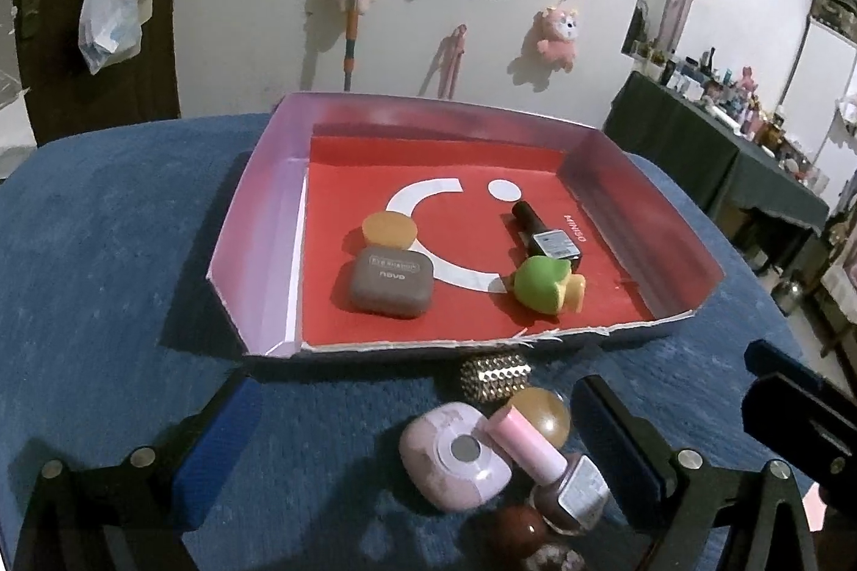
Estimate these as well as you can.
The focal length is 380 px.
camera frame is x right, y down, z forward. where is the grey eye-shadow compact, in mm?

(-12, 6, 215)

